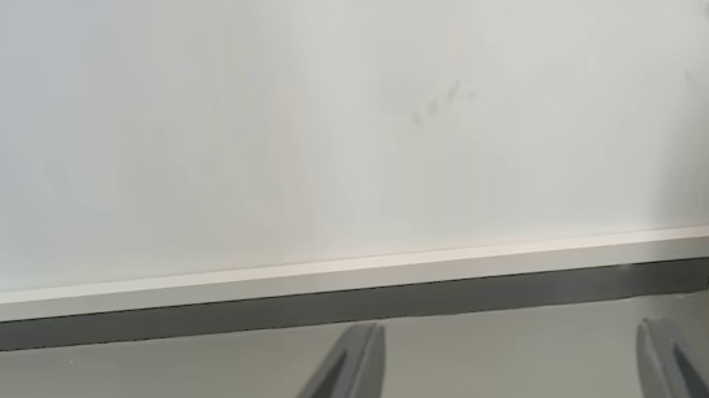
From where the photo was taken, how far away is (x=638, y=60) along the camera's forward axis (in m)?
0.420

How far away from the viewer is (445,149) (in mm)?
496

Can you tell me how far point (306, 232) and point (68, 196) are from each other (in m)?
0.189

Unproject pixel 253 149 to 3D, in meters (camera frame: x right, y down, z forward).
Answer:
(-0.073, -0.036, 0.530)

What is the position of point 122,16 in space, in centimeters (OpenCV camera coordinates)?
(-14.6, -11.8, 48.4)

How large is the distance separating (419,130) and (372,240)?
0.121m

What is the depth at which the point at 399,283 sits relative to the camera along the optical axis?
0.585m

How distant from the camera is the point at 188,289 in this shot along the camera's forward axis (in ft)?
2.078

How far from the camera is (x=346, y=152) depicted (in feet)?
1.691

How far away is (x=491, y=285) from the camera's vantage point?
22.72 inches

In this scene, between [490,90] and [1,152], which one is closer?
[490,90]

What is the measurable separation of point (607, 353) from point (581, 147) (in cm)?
17.7

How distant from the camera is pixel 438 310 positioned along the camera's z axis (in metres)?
0.605

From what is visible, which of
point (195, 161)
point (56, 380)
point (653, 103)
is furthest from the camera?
point (56, 380)

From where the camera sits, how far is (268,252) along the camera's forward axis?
59.8cm

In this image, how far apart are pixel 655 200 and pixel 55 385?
0.562m

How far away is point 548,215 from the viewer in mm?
514

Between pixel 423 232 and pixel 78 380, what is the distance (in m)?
0.352

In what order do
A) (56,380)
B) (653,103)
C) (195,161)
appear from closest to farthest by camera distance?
(653,103) < (195,161) < (56,380)

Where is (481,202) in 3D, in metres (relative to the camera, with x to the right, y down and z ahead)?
(0.102, 0.002, 0.519)

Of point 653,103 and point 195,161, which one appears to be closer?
point 653,103

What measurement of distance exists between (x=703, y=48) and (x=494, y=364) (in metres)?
0.306

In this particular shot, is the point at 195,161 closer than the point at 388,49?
No
